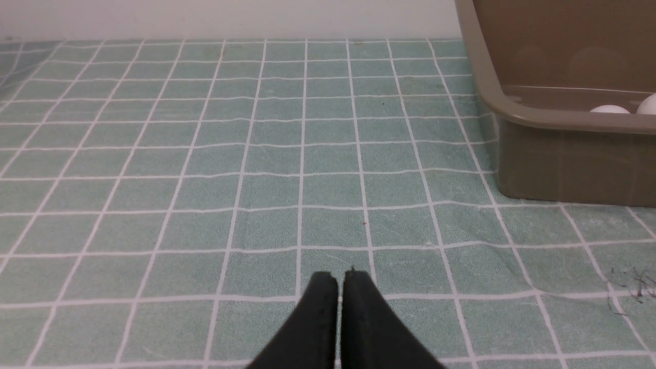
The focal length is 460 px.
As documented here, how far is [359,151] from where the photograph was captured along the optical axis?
387 mm

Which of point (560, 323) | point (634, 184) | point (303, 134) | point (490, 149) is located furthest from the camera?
point (303, 134)

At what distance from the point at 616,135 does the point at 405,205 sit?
13.8 cm

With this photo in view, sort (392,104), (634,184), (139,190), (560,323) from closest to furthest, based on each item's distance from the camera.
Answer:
(560,323) → (634,184) → (139,190) → (392,104)

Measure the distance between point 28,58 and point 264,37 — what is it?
0.262m

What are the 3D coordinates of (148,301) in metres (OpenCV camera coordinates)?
(-0.108, 0.066, 0.275)

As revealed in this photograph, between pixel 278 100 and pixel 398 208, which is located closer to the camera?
pixel 398 208

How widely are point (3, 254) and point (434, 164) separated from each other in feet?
1.024

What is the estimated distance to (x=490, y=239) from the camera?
31.2cm

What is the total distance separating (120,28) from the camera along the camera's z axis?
549mm

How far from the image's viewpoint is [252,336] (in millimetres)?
257

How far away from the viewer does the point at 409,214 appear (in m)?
0.331

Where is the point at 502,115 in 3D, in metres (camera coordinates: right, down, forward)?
(0.100, -0.044, 0.271)

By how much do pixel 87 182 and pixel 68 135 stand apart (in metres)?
0.076

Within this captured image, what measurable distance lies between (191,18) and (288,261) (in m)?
0.372

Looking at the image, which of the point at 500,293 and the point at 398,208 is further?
the point at 398,208

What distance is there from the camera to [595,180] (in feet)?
1.033

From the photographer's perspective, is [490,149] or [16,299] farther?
[490,149]

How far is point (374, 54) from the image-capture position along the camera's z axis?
0.526 metres

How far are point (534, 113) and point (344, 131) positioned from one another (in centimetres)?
17.8

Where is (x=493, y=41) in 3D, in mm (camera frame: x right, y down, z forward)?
(155, -142, 443)

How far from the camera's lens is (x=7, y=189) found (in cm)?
35.1

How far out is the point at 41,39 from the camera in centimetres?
55.4
